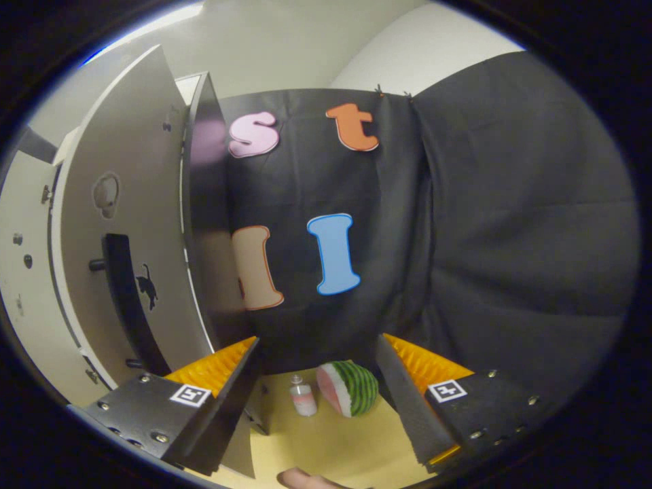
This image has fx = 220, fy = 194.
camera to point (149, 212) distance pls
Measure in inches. 8
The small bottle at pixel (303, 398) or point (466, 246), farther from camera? point (466, 246)
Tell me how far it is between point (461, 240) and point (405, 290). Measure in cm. 31
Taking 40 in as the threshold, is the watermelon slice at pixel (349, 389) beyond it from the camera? No
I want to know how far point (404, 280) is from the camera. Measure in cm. 79
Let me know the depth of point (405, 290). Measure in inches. 32
